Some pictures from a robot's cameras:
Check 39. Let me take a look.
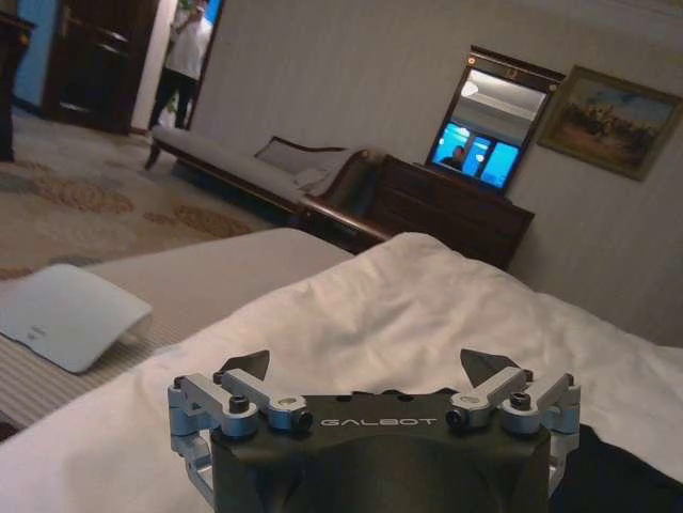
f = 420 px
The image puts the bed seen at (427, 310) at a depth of 0.8 m.
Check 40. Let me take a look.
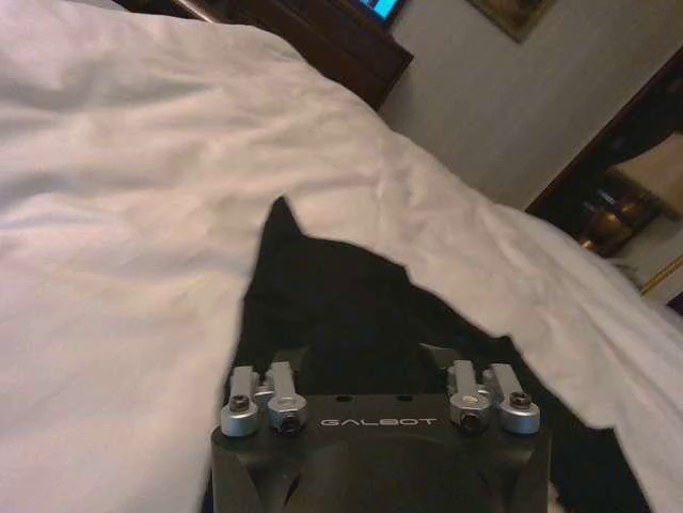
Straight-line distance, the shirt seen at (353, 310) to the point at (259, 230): 0.1 m.
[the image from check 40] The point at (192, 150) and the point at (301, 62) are 1.0 m apart.
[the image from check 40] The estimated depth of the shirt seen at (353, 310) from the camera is 0.3 m.
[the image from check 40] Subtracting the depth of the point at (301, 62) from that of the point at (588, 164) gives 1.9 m.
